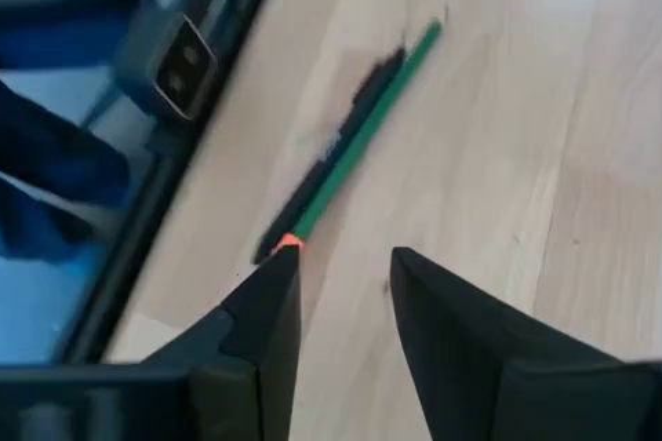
Along the viewing direction, how far away is the green pencil? Answer in cm. No need to be exact. Digits only.
25

does the gripper need to shift left to line up with the green pencil
no

wrist view, how much up or down to line the jaws with the green pencil? Answer in cm. No need to be exact.
up 3

